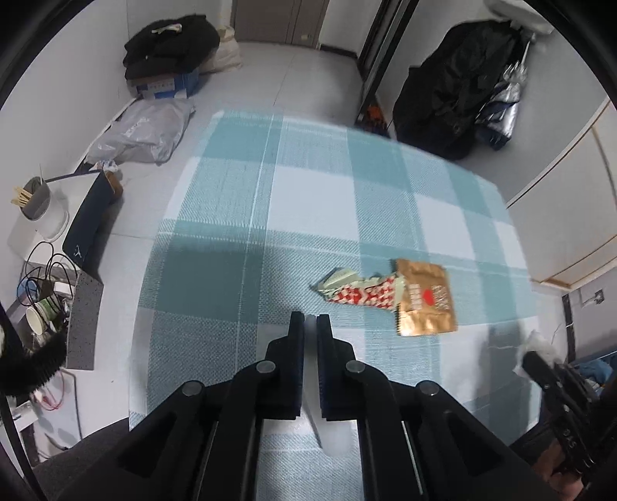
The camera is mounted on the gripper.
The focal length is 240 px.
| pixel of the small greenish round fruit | not in this picture |
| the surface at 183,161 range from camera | 70.2 cm |
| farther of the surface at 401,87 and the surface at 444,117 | the surface at 401,87 |
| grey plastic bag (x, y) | 143,132 |
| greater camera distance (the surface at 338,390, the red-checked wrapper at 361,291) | the red-checked wrapper at 361,291 |
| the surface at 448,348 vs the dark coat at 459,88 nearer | the surface at 448,348 |
